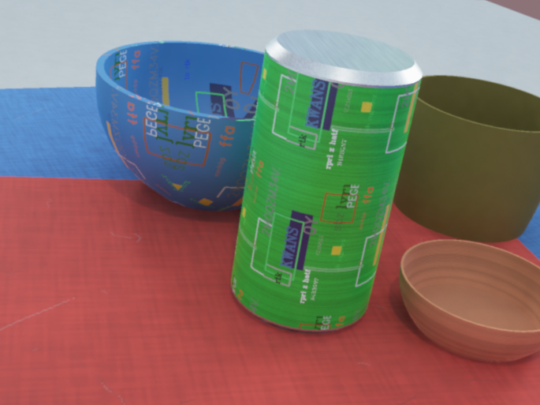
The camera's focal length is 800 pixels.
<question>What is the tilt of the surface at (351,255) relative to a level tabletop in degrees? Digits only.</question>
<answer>90</answer>
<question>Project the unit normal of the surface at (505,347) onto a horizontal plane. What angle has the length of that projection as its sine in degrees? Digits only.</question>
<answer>72</answer>
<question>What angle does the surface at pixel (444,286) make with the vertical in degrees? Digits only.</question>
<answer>88</answer>
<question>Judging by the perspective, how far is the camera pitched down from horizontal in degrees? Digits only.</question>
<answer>26</answer>
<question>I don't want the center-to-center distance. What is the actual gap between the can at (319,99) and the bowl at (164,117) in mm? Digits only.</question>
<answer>19</answer>
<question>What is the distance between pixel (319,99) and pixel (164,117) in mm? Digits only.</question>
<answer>110</answer>
